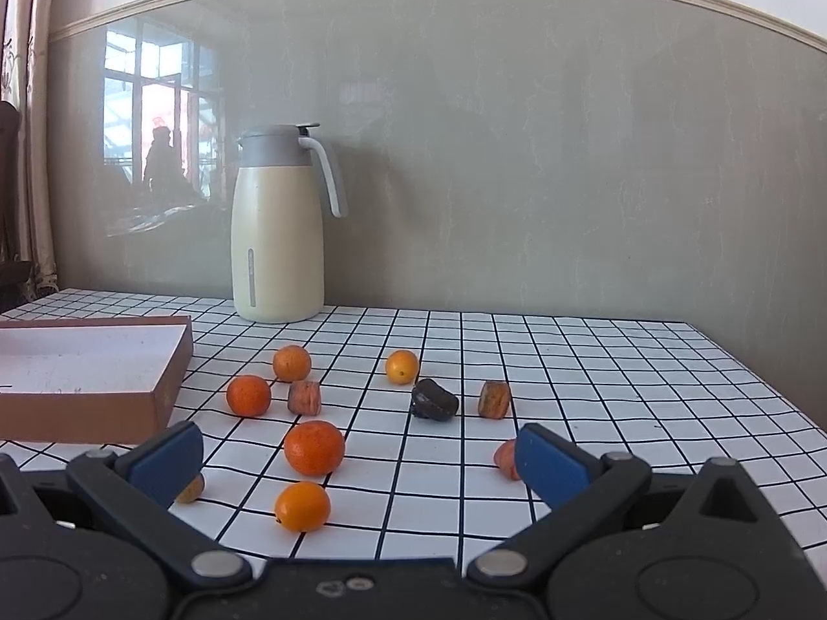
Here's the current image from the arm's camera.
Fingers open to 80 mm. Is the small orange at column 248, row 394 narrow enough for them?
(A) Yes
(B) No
A
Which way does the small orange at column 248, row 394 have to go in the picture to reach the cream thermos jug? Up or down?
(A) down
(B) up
B
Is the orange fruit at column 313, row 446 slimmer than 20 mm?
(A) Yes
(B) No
B
